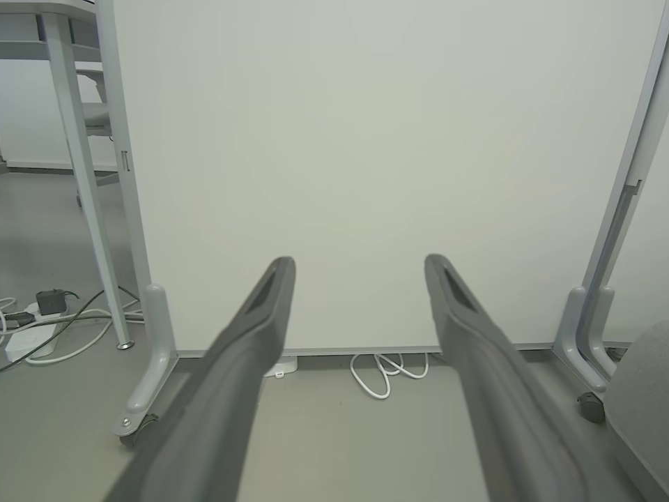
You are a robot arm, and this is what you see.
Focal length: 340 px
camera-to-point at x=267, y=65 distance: 0.578 meters
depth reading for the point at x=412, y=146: 0.629 meters
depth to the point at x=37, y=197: 2.236 meters
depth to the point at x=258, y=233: 0.697 meters
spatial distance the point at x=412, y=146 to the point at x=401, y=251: 0.217 meters
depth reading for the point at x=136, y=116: 0.612 meters
